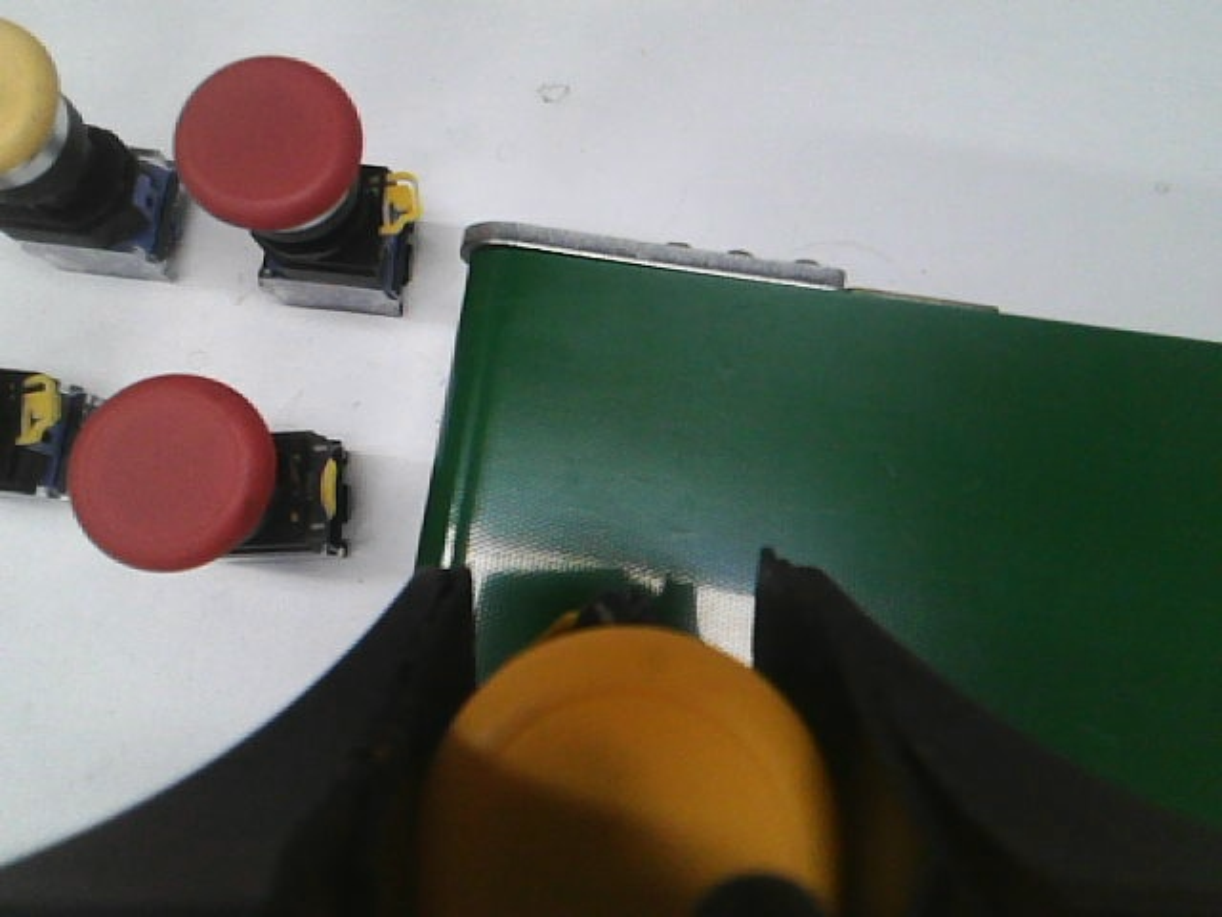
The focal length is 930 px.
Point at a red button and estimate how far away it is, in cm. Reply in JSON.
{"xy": [172, 472], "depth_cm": 17.8}
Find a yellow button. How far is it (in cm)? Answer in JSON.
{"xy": [27, 67], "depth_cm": 19.3}
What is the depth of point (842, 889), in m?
0.09
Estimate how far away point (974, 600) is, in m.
0.18
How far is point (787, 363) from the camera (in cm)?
19.3
